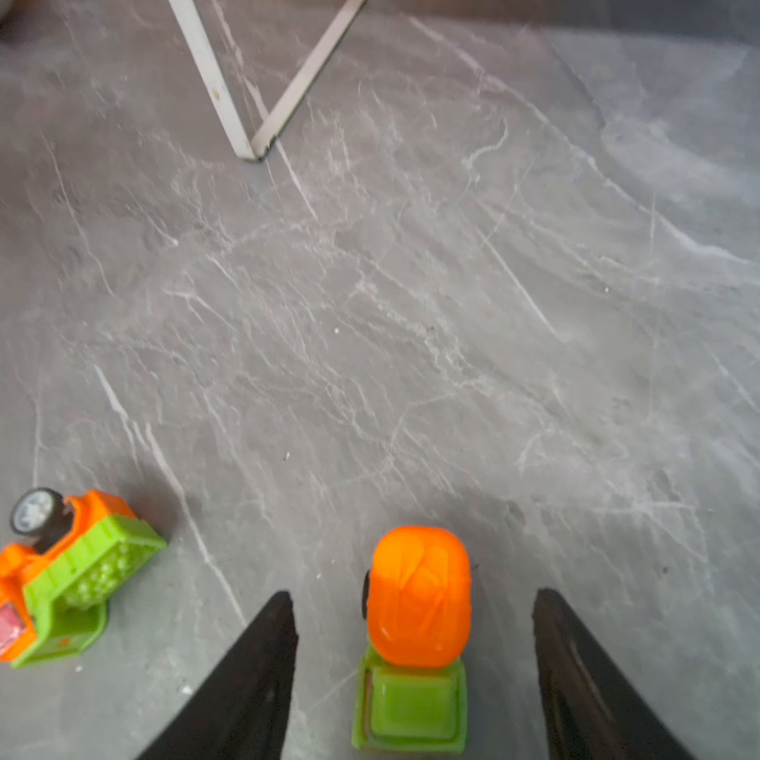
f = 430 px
How far are the tips of the gripper jaws from the toy truck seen at column 33, row 595?
A) 215 mm
B) 109 mm
=> B)
